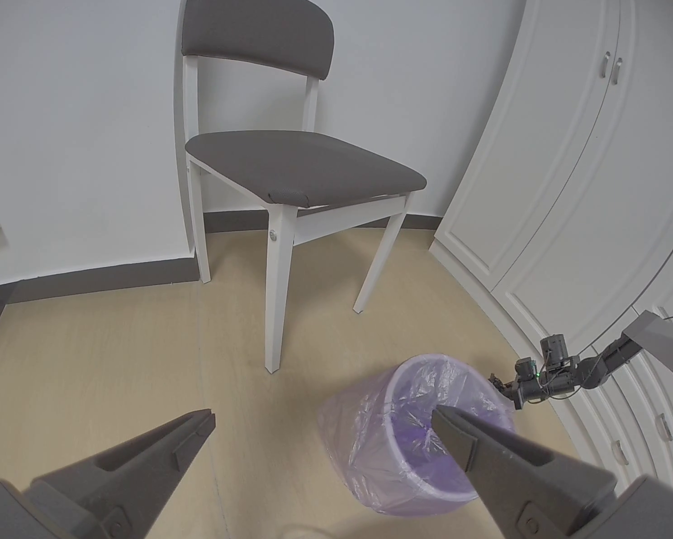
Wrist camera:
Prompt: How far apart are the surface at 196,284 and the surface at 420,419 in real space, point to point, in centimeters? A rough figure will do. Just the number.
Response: 69

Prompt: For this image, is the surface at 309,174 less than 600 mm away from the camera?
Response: Yep.

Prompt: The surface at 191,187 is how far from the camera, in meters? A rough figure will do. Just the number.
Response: 0.47

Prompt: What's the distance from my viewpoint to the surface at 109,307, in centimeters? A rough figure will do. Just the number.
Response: 49

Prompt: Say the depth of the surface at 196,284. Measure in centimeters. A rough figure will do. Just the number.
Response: 65

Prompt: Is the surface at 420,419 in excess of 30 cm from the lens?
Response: Yep.

